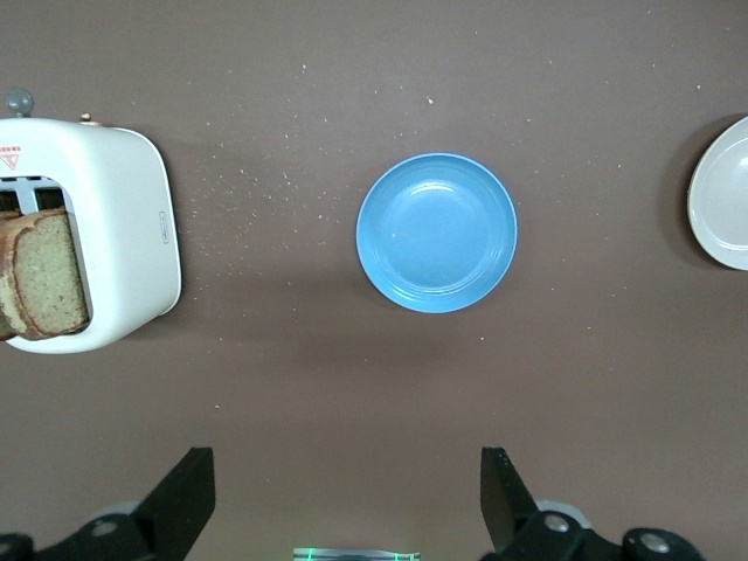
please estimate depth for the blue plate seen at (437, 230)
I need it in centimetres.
approximately 57.5 centimetres
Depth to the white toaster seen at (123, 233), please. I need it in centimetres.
approximately 44.6 centimetres
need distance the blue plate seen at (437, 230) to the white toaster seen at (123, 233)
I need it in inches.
approximately 13.9 inches
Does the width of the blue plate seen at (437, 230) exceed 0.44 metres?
no
